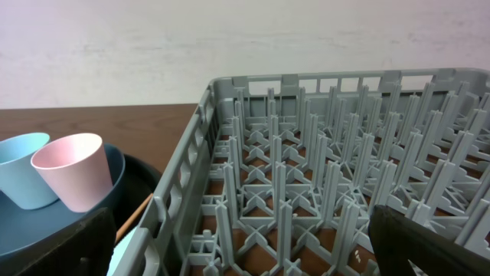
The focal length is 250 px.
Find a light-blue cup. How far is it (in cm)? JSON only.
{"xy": [24, 187], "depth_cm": 30.8}
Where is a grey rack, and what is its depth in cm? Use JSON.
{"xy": [296, 154], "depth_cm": 38.3}
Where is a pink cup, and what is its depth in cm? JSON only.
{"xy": [87, 177], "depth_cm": 28.6}
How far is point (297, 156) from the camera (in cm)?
38.1
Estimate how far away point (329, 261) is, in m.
0.236
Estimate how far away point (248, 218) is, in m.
0.278
